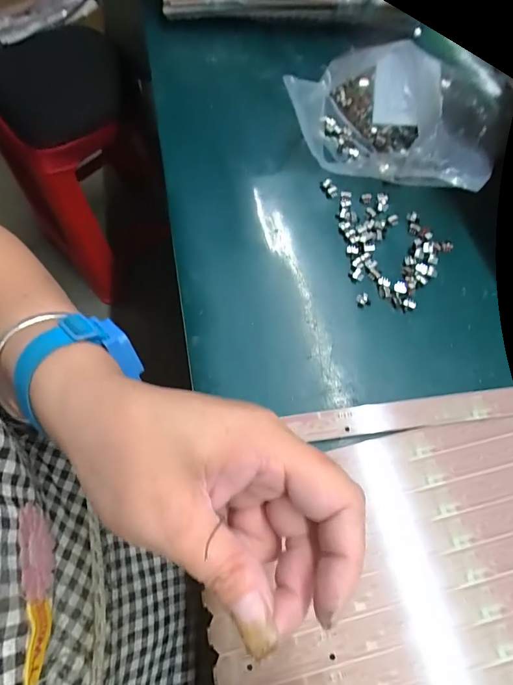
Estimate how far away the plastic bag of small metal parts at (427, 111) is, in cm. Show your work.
Endpoints: (290, 100), (490, 120)
Real span ≈ 18.2 cm
Span in the image = √((490 − 290)² + (120 − 100)²) = 201 px
Focal length ≈ 390 px
Depth = focal length × real span / span in the image = 390 × 18.2 / 201 = 35.3 cm
